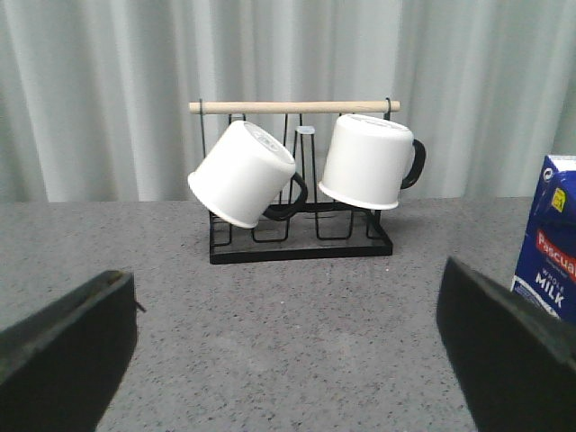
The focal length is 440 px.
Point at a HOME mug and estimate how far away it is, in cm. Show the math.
Pixel: (248, 166)
Edge pixels: (223, 218), (282, 145)
Apparent size = sqrt((282 - 223)**2 + (218 - 145)**2) = 94 px
True size ~ 10.4 cm
Depth = focal length * true size / apparent size = 440 * 10.4 / 94 = 48.7 cm
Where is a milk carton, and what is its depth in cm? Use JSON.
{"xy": [544, 278], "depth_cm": 29.9}
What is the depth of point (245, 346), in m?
0.408
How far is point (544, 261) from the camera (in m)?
0.298
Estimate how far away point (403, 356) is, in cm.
40.4
